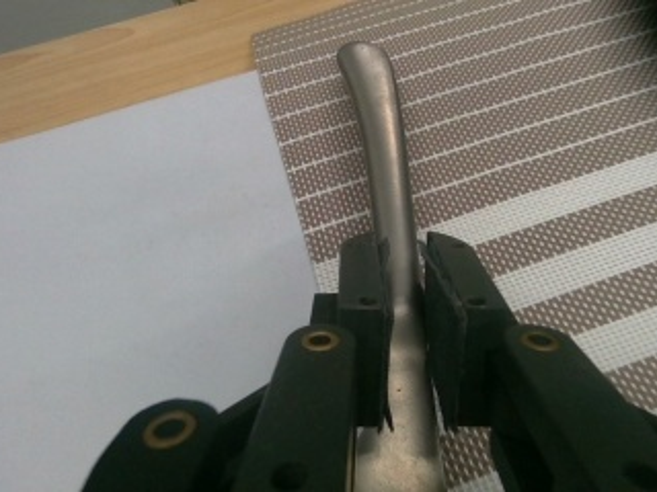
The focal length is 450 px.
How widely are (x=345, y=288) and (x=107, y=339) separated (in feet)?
0.289

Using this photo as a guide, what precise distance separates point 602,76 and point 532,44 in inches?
1.16

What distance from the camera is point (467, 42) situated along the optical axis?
0.570 ft

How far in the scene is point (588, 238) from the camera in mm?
125

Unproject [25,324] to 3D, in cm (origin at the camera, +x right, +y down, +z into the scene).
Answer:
(-9.2, 2.4, 14.1)

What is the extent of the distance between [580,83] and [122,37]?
0.219 metres

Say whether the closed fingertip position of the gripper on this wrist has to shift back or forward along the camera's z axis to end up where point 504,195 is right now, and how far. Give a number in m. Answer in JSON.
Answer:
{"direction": "forward", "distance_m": 0.024}

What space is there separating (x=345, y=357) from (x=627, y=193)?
4.50 inches

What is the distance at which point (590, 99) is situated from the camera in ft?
0.491

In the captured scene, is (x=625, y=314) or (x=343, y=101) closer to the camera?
(x=625, y=314)

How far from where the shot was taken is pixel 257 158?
16.0 cm

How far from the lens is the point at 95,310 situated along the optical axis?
140 mm

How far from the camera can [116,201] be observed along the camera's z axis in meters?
0.160

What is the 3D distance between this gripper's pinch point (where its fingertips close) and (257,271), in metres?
0.045

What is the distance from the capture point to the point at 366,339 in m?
0.075

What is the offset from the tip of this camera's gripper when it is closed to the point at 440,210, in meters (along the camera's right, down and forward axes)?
(0.018, -0.018, 0.025)

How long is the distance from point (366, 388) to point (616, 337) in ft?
0.252

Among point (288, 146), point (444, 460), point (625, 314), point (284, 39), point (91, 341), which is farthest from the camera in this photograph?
point (284, 39)

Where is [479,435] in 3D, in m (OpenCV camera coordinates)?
(0.031, 0.039, 0.088)

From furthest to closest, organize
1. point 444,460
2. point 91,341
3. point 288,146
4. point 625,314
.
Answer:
point 288,146 → point 91,341 → point 625,314 → point 444,460

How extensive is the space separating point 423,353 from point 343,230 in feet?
0.185

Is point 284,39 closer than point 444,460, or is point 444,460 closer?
point 444,460

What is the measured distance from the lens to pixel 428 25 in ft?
0.599

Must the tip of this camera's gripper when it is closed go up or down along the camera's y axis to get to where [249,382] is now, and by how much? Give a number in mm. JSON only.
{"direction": "down", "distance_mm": 29}

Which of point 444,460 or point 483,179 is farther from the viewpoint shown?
point 483,179

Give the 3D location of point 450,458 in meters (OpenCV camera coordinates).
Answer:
(0.024, 0.042, 0.087)

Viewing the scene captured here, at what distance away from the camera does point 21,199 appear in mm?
167
